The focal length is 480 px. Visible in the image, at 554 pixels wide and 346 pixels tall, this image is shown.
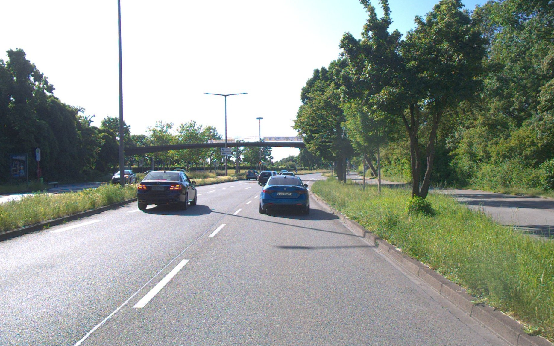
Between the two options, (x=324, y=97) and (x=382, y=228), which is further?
(x=324, y=97)

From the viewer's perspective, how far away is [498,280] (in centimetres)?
521

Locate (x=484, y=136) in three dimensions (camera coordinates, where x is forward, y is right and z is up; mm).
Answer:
(33025, 14273, 2383)

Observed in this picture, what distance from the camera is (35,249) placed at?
947cm

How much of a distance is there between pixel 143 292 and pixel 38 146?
2083 inches

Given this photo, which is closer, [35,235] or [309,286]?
[309,286]

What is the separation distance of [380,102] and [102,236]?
7.62m

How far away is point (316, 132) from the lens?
51446 mm

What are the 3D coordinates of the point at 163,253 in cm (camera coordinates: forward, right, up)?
(913, -214, -144)

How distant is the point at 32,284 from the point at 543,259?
6.78 metres

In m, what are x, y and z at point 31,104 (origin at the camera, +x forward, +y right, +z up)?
(52.68, -26.57, 7.12)

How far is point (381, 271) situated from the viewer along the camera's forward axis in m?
7.74

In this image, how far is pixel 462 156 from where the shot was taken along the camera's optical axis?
114ft

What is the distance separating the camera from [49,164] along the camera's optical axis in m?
54.2

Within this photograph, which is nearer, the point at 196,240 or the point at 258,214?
the point at 196,240

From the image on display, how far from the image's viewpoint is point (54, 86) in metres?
57.1

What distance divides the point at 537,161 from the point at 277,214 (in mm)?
16570

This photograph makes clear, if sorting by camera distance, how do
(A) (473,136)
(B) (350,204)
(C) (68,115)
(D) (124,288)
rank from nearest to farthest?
(D) (124,288), (B) (350,204), (A) (473,136), (C) (68,115)

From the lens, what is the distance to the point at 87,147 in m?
67.0

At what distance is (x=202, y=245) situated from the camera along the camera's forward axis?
10324mm

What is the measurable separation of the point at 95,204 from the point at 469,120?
28.0 meters

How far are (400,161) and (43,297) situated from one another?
54.4m

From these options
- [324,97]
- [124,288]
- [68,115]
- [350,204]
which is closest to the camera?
[124,288]
